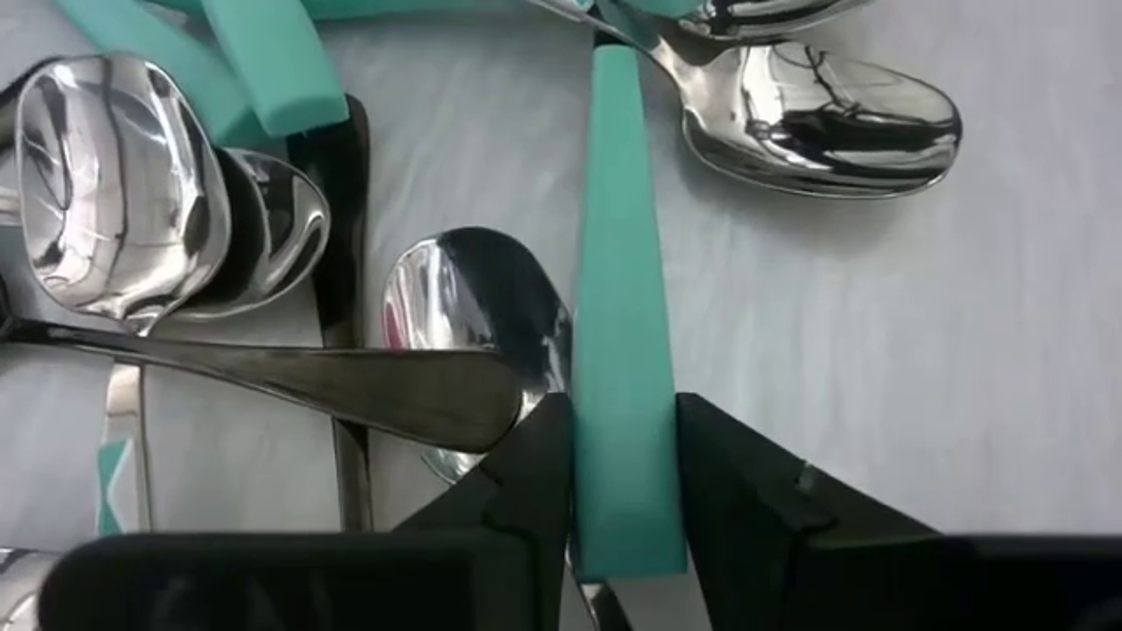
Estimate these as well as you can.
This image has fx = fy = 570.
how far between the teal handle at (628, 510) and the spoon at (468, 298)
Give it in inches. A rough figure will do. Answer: 2 in
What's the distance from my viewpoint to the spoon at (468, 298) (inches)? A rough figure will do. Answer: 4 in
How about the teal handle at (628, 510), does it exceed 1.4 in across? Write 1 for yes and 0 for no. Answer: 0
